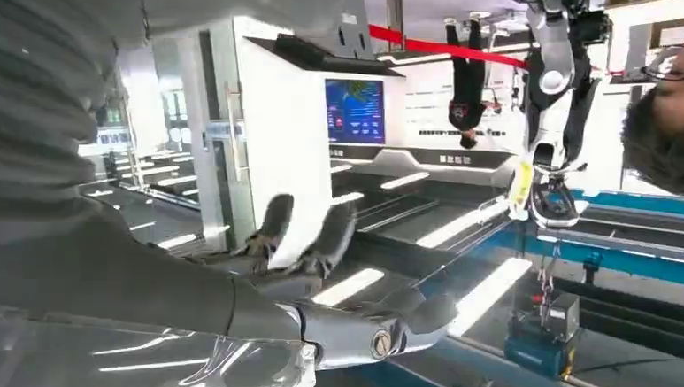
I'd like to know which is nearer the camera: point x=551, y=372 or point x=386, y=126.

Point x=551, y=372

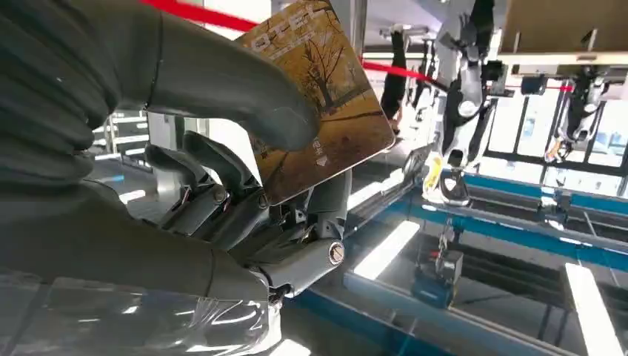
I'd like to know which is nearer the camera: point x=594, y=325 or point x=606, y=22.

Point x=606, y=22

